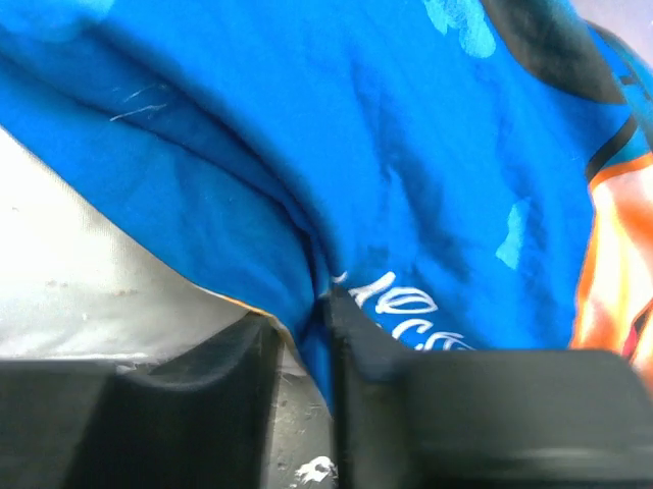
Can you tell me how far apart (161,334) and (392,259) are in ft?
0.260

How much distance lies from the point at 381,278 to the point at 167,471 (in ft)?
0.377

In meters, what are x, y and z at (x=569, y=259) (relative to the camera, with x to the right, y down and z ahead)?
(0.110, 0.005, 0.180)

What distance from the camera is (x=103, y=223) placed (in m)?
0.108

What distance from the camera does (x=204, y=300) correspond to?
0.408 feet

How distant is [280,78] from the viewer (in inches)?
4.29

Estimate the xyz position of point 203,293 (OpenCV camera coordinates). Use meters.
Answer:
(-0.038, 0.014, 0.124)

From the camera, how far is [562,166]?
0.176 meters

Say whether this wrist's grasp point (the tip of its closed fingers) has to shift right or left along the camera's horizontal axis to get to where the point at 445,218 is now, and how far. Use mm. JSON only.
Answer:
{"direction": "right", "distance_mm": 51}

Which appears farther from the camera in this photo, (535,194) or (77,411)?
(535,194)

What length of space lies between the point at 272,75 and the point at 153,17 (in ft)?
0.102

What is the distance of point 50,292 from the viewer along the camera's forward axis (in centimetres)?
10.6

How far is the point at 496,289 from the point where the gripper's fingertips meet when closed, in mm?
76

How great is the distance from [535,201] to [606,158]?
1.98 inches

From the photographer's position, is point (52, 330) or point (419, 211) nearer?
point (52, 330)

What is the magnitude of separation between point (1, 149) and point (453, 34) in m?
0.145

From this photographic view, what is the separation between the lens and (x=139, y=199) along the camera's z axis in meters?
0.105

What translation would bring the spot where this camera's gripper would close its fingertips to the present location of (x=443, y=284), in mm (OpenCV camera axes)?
(52, -3, 1)

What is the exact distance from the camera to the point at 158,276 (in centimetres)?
11.8

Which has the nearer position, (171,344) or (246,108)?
(246,108)

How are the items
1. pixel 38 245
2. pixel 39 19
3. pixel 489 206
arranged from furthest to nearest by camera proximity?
1. pixel 489 206
2. pixel 38 245
3. pixel 39 19

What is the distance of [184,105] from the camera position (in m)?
0.103

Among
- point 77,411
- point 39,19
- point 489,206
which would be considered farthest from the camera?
point 489,206

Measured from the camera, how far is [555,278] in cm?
17.6

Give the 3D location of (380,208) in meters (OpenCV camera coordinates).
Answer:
(0.018, -0.014, 0.137)

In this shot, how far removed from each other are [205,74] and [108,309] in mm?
70

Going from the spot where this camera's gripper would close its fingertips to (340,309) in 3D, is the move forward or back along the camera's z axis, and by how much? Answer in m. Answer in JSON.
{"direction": "back", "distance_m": 0.035}
